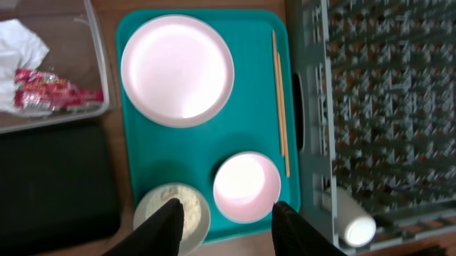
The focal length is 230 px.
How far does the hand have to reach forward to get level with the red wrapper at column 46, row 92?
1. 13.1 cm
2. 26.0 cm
2
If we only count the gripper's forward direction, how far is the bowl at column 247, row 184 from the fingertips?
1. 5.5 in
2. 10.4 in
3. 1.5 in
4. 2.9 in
2
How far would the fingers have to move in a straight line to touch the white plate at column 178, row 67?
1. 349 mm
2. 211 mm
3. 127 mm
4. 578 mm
1
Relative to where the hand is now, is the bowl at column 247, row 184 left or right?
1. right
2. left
1
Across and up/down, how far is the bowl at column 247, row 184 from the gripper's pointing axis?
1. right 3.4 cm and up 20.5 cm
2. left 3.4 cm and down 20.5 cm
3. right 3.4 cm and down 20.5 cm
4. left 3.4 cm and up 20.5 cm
3
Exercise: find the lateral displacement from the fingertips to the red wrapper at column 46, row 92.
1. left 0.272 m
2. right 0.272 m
1
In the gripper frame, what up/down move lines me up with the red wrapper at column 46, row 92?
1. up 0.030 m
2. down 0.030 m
2
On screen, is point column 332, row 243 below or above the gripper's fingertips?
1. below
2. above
1
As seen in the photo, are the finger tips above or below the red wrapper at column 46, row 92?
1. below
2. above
1
